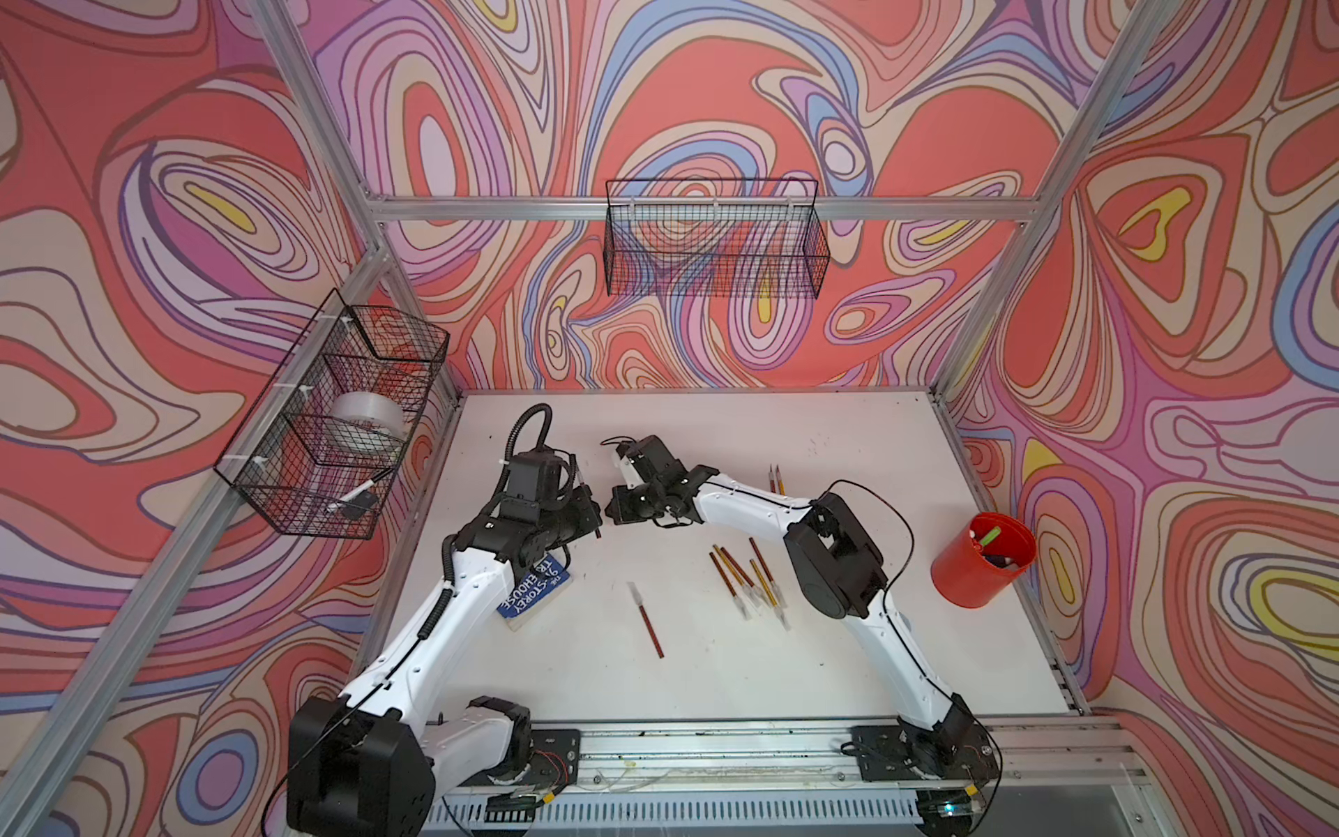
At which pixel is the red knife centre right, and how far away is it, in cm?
(781, 600), 90.0 cm
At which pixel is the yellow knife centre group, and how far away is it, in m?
(715, 547), 0.962 m
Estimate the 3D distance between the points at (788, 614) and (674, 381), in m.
0.610
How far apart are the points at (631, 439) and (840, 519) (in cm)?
39.8
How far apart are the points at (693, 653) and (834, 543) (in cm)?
33.7
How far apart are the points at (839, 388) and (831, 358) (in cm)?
8.8
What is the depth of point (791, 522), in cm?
61.3
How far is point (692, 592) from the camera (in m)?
0.913
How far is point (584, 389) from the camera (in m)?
1.258
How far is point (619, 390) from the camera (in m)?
1.267
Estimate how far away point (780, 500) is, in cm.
65.5
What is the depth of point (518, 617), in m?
0.850
